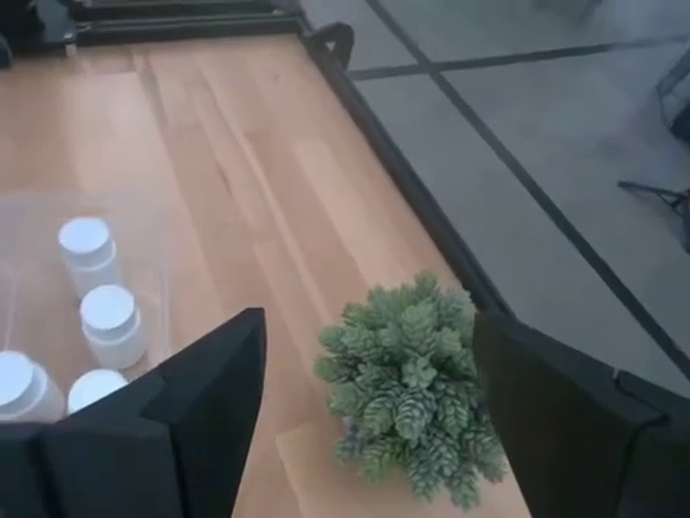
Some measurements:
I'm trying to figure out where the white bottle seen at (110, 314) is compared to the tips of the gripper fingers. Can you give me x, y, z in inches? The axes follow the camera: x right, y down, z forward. [-6.4, 0.8, 9.0]
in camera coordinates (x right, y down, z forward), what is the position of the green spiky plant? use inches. [1.9, 2.7, 12.2]
